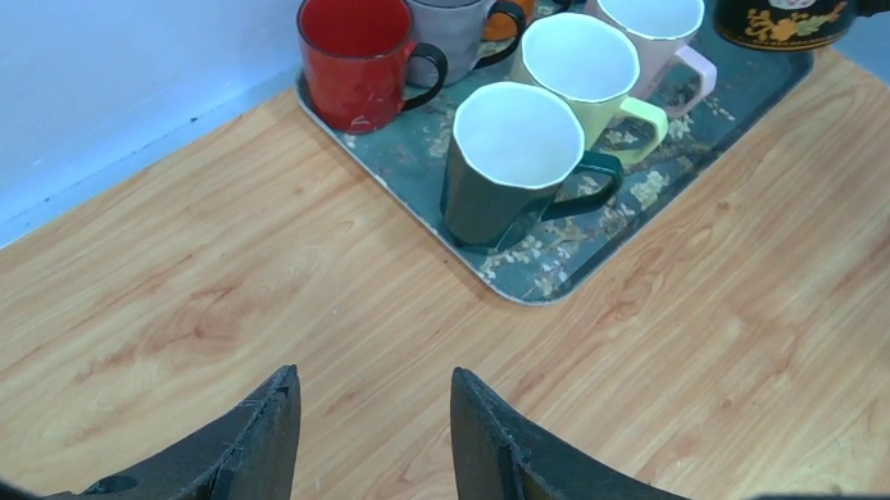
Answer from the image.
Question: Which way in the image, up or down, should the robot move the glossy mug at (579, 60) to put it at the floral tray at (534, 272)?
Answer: down

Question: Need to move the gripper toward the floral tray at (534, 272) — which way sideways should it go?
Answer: right

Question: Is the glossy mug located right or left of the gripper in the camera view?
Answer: right

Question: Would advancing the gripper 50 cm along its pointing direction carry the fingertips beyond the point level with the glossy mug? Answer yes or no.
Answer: yes

